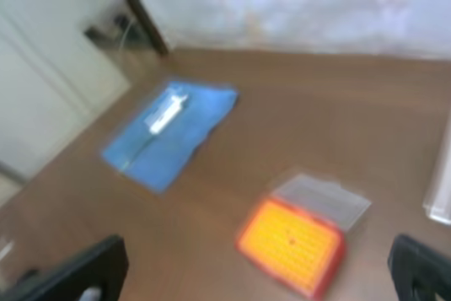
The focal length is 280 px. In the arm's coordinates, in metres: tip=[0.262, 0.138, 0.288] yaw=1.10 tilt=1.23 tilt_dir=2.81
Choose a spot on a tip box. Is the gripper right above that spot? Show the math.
Tip box: pixel (291, 245)
Going straight down, the gripper lands: below the picture
Gap right in the picture ≈ -0.052 m
Gap up in the picture ≈ 0.099 m
Picture right, in the arm's axes = (cos(yaw), sin(yaw)) = (cos(1.10), sin(1.10)) = (0.454, 0.891)
Picture up, in the arm's axes = (-sin(yaw), cos(yaw)) = (-0.891, 0.454)
Move = gap right * picture right + gap up * picture up = -0.052 * (0.454, 0.891) + 0.099 * (-0.891, 0.454) = (-0.112, -0.001) m
New position = tip + move = (0.262, 0.138) + (-0.112, -0.001) = (0.150, 0.137) m
Length of the move = sqrt((-0.112)^2 + (-0.001)^2) = 0.112 m
Lined up (within 0.02 m)? 0.112 >= 0.02, so no
